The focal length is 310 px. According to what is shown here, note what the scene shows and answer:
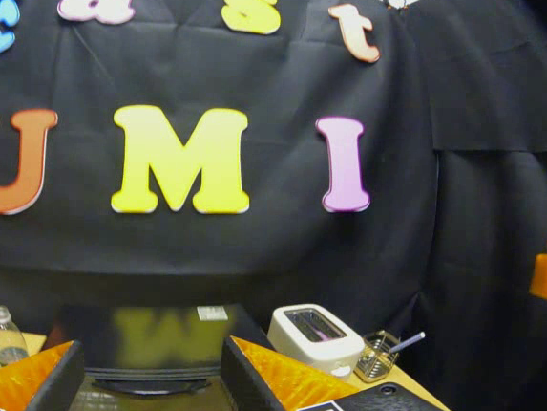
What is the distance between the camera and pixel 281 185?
2.600 feet

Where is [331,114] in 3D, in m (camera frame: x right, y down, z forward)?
(0.186, -0.289, 0.843)

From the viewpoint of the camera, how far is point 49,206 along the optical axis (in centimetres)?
55.4

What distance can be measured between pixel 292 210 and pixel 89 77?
2.110 ft

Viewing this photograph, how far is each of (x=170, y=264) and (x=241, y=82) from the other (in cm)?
57.0

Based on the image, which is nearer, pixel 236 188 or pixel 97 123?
pixel 97 123

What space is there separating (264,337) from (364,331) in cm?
67.5

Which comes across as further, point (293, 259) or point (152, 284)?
point (293, 259)

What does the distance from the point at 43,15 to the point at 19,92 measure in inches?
11.18

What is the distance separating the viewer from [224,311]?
46.5 centimetres

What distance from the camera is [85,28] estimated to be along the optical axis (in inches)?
22.02

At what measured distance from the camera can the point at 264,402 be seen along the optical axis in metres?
0.088

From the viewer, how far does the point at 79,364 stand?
106 millimetres

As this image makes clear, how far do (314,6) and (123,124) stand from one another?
0.801m

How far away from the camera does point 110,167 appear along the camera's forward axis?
2.037 ft

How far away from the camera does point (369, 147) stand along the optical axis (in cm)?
88.1

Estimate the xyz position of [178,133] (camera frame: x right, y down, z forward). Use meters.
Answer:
(-0.224, -0.203, 0.701)

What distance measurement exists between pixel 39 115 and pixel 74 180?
21.3cm

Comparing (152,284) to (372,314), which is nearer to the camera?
(152,284)

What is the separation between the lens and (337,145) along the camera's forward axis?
83.1cm

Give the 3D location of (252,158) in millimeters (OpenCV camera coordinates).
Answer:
(-50, -136, 776)
